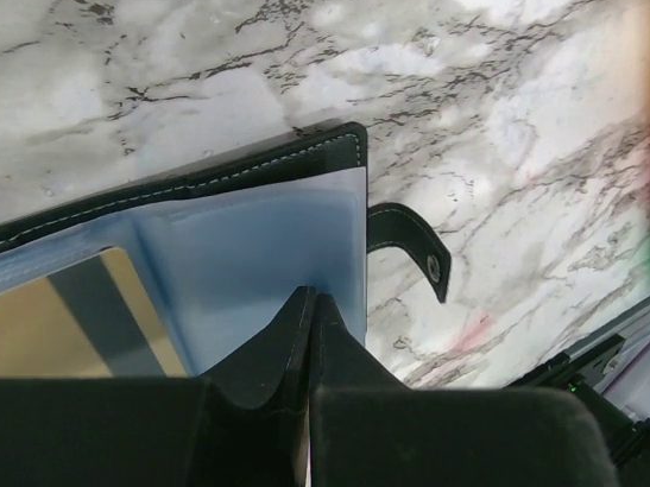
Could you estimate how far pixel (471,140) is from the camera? 19 centimetres
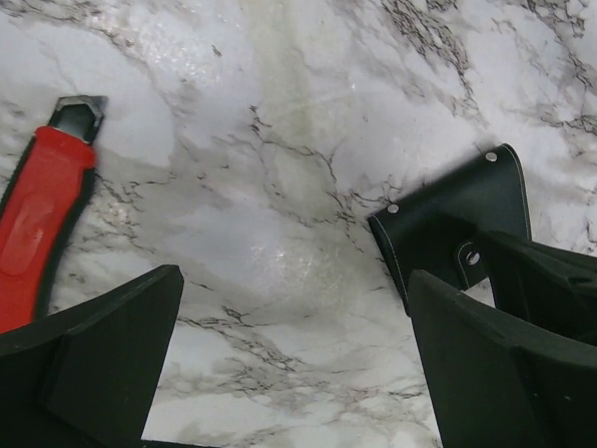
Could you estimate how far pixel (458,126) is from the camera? 25 centimetres
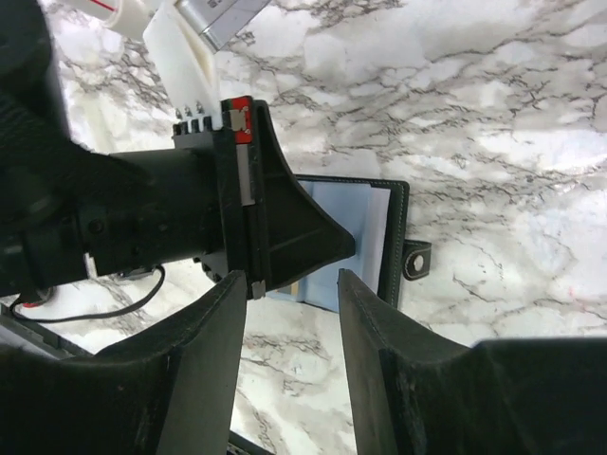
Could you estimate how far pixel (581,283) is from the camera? 22 centimetres
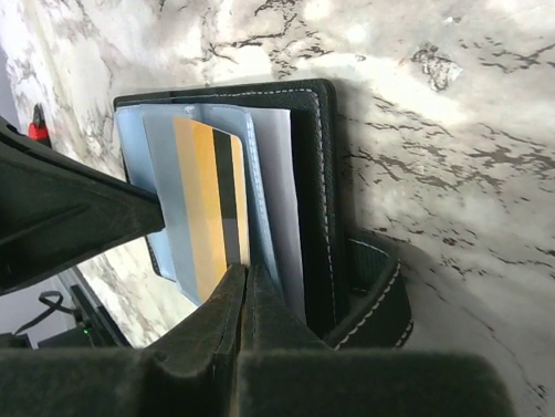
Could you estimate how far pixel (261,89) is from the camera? 13 centimetres
